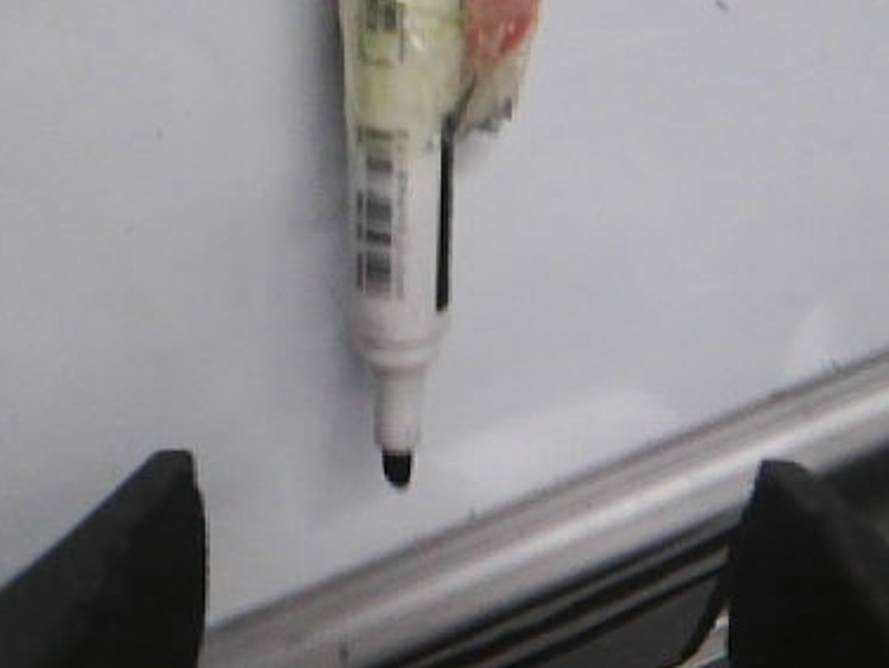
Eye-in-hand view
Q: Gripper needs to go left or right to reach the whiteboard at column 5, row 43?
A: left
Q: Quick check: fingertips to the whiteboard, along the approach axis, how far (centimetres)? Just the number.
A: 6
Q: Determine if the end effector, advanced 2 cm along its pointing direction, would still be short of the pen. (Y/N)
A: Y.
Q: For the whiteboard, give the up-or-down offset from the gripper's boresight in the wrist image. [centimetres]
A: 4 up
